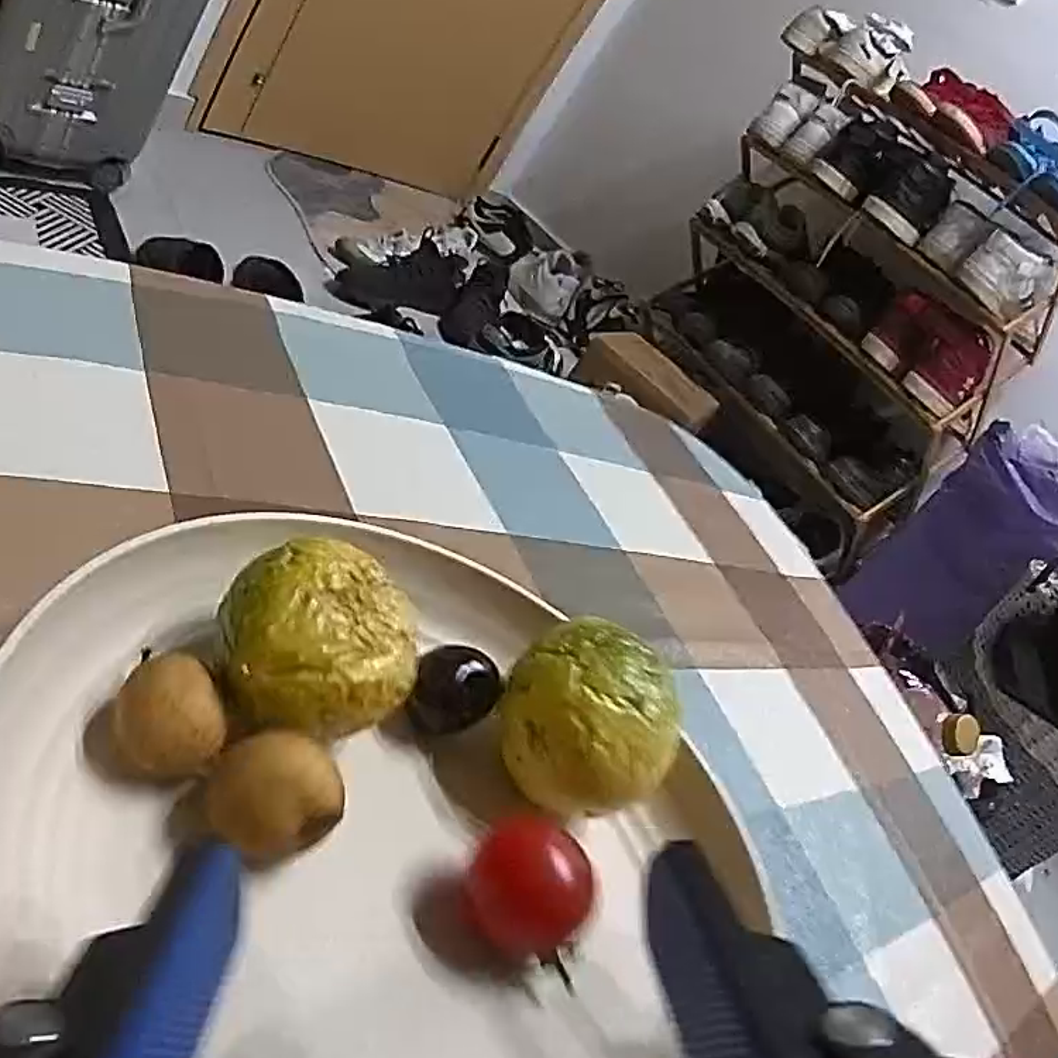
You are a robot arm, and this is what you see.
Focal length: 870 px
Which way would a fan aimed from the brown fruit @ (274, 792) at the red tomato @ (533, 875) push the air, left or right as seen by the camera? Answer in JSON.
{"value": "right"}
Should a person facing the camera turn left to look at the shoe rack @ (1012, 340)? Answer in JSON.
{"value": "yes"}
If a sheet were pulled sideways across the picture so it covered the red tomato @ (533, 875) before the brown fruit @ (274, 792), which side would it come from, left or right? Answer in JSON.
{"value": "right"}
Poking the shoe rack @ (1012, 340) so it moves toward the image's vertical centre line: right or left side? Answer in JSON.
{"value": "right"}
